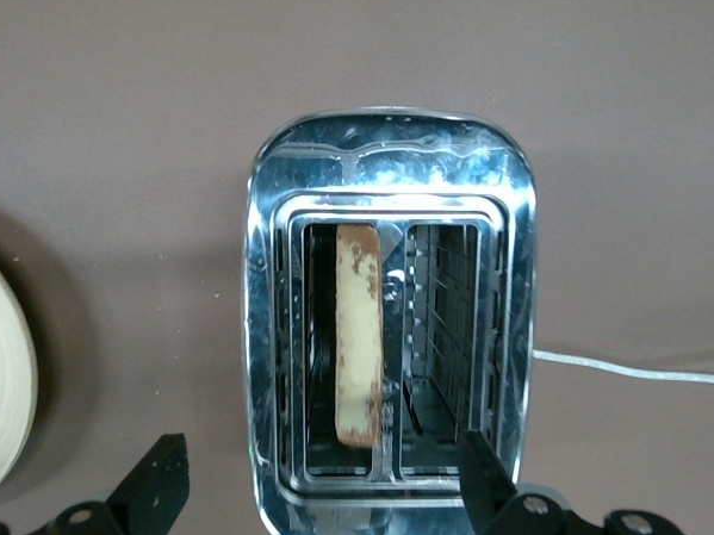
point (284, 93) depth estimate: 39.2cm
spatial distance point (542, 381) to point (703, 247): 18.9cm
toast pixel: (359, 337)
